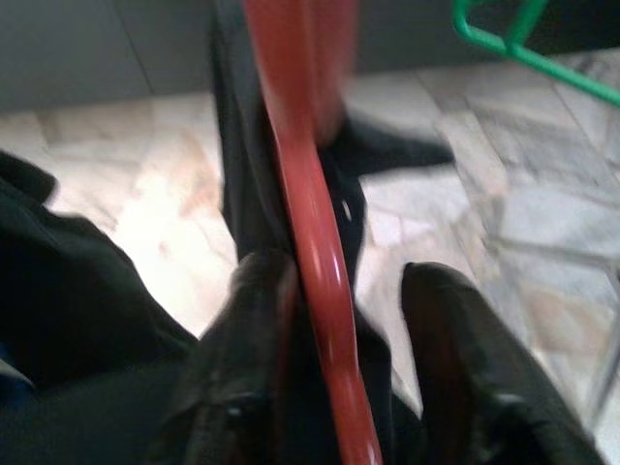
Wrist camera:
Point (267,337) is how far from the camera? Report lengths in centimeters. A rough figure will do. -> ~7 cm.
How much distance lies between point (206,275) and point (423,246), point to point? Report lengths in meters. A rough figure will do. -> ~0.51 m.
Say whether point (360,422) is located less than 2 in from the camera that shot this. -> Nope.
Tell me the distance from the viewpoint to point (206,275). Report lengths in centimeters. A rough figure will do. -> ~90 cm.
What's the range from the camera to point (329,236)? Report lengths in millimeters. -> ~97 mm.
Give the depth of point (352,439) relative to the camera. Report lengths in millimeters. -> ~97 mm.
